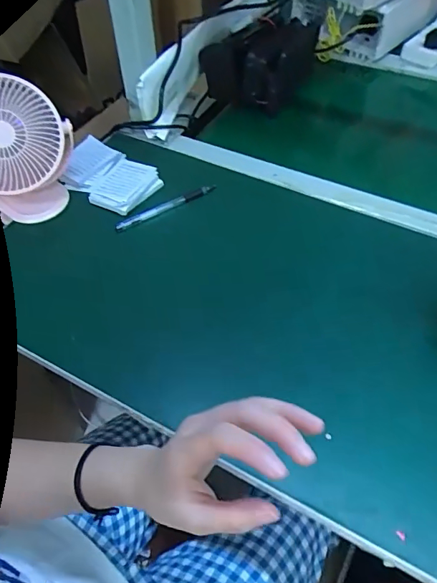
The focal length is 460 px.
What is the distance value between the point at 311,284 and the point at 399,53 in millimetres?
617

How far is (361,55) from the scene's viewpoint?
37.46 inches

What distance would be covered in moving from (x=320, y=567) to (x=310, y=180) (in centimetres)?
53.9

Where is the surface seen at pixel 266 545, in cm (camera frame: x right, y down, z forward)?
(5.9, 31.4, 57.1)

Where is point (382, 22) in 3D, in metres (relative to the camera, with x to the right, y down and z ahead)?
(0.312, -0.512, 0.879)

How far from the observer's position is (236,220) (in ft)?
2.320

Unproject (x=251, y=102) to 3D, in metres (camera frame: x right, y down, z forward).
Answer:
(0.059, -0.344, 0.838)

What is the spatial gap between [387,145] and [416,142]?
0.066 meters

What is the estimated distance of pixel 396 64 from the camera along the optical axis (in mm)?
956

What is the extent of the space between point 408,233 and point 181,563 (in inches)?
20.36

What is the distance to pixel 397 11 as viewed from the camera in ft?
3.007

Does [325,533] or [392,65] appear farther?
[392,65]

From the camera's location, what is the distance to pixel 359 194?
669mm

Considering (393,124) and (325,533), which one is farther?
(393,124)

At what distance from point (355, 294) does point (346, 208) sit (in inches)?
4.95

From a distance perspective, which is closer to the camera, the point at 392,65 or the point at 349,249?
the point at 349,249

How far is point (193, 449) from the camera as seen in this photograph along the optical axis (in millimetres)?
278

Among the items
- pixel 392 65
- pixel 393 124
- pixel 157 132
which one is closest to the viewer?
pixel 157 132

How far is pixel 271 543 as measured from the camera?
1.877 ft

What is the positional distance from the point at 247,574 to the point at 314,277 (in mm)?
396

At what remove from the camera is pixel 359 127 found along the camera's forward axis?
106.5cm

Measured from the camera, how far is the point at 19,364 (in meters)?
1.052

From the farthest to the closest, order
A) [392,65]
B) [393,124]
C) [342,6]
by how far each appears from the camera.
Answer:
[393,124] > [392,65] > [342,6]
